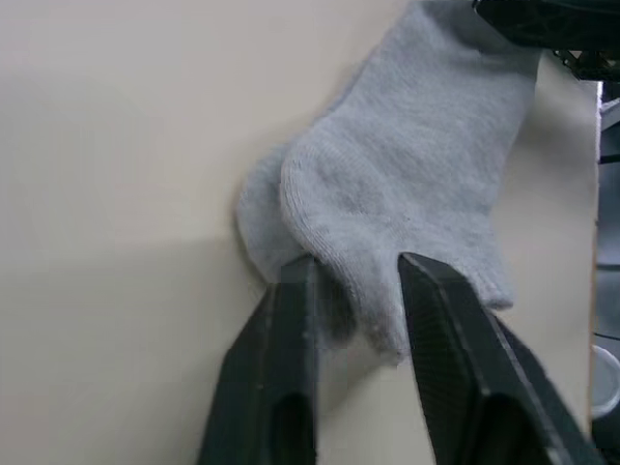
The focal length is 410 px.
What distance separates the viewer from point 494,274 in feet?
0.445

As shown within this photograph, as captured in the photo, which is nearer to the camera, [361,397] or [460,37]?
[361,397]

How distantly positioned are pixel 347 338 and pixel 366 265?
19 millimetres

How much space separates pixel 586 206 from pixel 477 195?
0.099 meters

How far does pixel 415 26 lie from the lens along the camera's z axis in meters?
0.178

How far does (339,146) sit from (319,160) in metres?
0.013

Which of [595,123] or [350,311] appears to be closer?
[350,311]

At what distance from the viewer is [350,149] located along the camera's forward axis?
0.419 ft

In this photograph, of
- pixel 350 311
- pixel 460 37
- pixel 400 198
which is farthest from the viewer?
pixel 460 37

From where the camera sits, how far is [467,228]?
0.472 ft

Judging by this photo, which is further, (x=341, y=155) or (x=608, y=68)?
(x=608, y=68)

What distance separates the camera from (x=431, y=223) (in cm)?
13.7

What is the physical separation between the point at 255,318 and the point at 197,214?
46 millimetres

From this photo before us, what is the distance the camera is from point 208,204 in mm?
112

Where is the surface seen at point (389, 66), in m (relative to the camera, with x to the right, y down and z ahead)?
(0.032, -0.067, 0.164)

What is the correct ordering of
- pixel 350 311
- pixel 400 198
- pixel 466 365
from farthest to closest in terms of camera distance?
pixel 400 198 → pixel 350 311 → pixel 466 365

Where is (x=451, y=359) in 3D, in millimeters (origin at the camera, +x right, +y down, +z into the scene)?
(22, 20, 64)

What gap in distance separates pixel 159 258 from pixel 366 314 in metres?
0.052

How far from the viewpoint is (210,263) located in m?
0.106

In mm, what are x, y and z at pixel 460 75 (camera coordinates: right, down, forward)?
(66, -69, 178)

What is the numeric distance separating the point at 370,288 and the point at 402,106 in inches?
3.57

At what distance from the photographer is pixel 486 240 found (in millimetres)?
144

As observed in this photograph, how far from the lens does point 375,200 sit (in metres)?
0.124
